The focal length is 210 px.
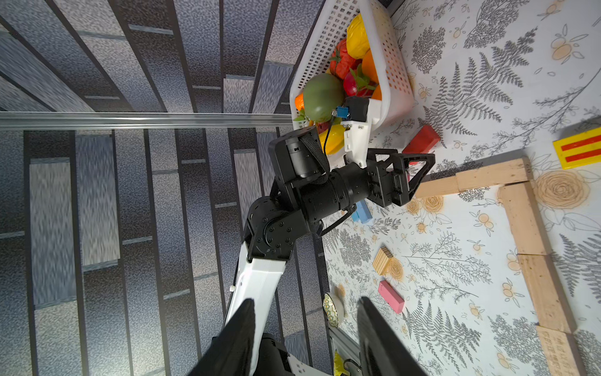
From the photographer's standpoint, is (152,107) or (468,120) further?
(152,107)

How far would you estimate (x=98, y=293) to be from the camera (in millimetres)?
581

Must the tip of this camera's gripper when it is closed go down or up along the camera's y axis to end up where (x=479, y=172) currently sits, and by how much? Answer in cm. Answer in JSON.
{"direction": "up", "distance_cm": 7.2}

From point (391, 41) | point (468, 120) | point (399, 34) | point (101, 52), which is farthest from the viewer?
point (101, 52)

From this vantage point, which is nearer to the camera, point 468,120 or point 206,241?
point 468,120

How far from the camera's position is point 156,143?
0.681 meters

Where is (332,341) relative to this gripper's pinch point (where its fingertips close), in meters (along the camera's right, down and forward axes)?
(0.108, 0.477, 0.689)

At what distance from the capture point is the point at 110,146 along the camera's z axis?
0.636m

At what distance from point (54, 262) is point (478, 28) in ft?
3.294

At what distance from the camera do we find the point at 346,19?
40.7 cm

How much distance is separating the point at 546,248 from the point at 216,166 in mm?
778

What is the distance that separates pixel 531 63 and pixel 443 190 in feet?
0.540

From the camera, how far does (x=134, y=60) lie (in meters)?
0.458

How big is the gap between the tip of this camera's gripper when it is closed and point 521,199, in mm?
291

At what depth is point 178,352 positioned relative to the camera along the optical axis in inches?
24.82

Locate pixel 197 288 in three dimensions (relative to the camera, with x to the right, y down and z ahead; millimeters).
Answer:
(-339, 293, 668)

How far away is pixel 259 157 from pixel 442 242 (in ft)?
2.078

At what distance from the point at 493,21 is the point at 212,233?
775 millimetres

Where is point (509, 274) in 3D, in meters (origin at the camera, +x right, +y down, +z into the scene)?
(0.265, 0.101, 0.270)

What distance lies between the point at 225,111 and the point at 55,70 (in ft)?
1.253

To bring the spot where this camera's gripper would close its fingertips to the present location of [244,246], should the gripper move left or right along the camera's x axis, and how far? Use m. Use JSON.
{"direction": "left", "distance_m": 0.083}

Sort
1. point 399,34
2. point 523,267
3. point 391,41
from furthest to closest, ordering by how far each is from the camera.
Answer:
point 399,34
point 391,41
point 523,267

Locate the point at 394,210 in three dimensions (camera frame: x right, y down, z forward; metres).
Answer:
(0.189, 0.040, 0.437)

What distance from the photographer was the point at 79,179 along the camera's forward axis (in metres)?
0.599

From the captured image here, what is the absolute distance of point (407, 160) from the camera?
0.960 ft

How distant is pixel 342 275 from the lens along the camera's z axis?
66.5cm

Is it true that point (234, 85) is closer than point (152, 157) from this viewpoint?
Yes
